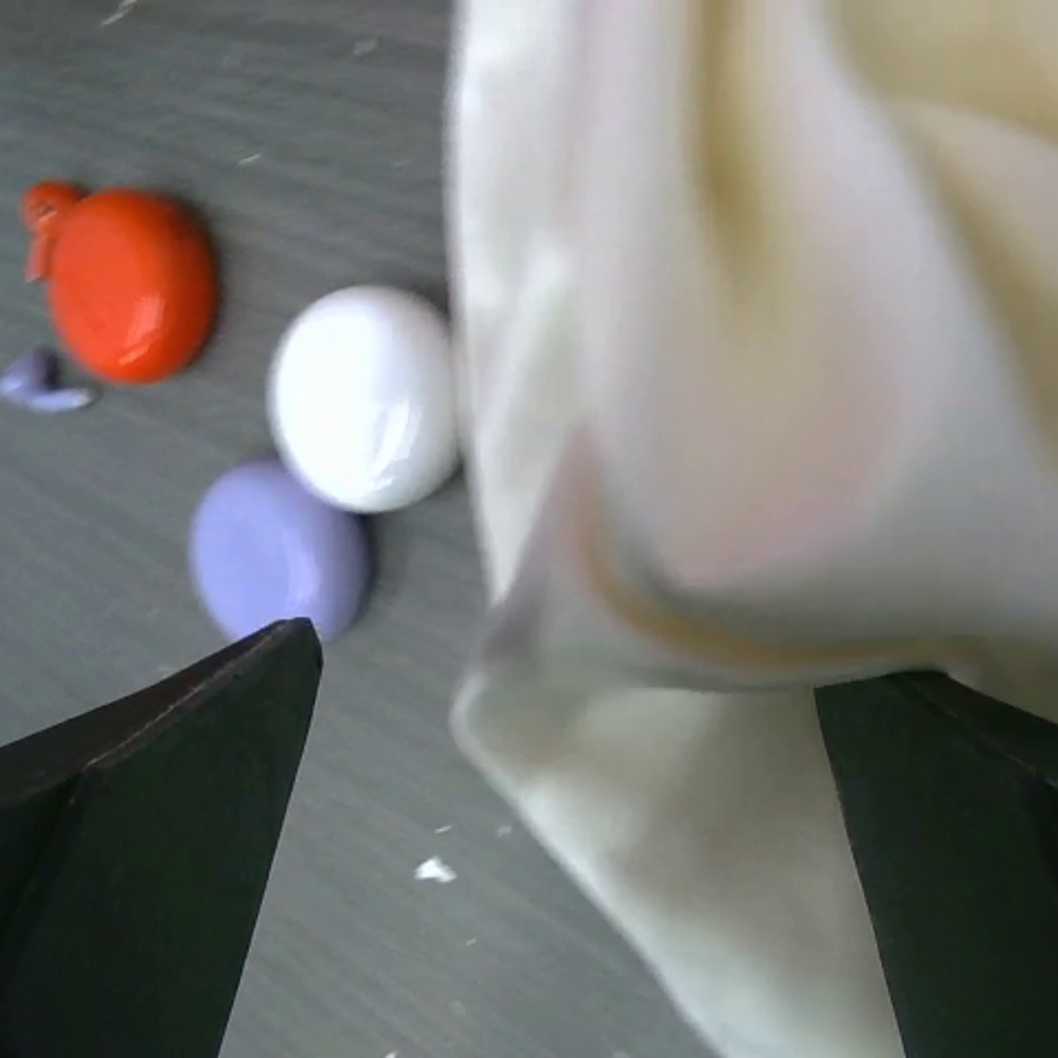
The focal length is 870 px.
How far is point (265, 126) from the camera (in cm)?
21.0
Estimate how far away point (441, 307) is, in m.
0.193
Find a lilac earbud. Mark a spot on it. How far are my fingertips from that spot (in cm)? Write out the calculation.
Where the fingertips would meet: pixel (561, 642), depth ≈ 14.9 cm
Lilac earbud: pixel (29, 384), depth ≈ 25.7 cm
Ahead = object depth - fingertip depth = 25.7 - 14.9 = 10.8 cm
Right of the fingertips ≈ -16.1 cm
Down from the fingertips ≈ -6.4 cm
Total distance = sqrt(ahead^2 + right^2 + down^2) = sqrt(10.8^2 + (-16.1)^2 + (-6.4)^2) = 20.4 cm
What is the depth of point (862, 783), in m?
0.125
